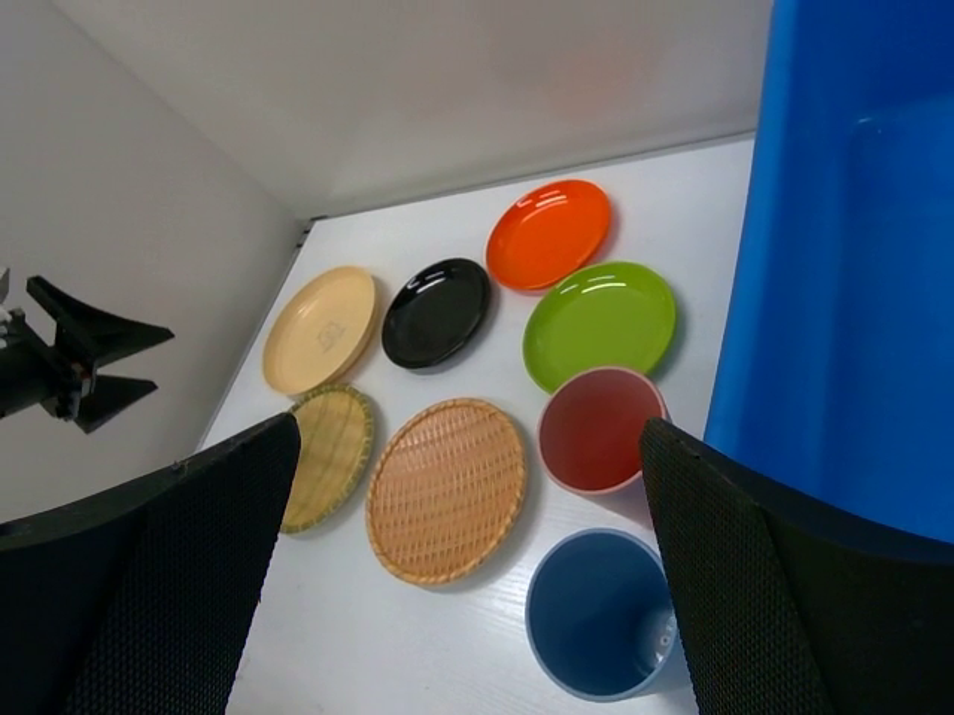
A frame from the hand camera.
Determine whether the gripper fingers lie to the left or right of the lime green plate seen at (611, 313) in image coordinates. left
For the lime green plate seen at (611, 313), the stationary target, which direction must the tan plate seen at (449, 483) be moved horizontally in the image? right
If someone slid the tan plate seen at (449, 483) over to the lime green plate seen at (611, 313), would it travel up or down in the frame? up
